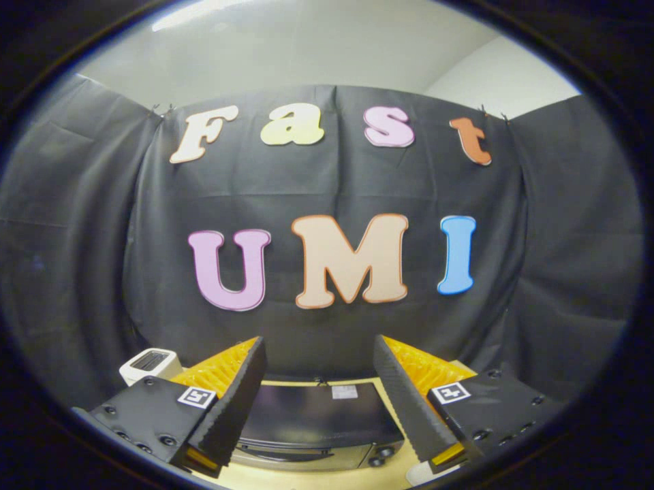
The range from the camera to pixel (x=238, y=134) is 728 mm.
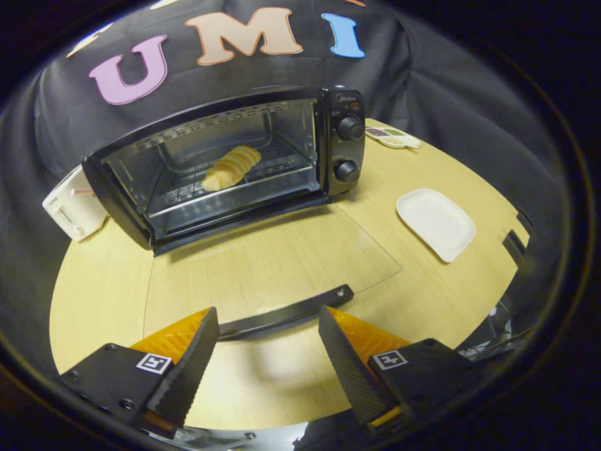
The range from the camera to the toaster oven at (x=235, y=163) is 248 mm.
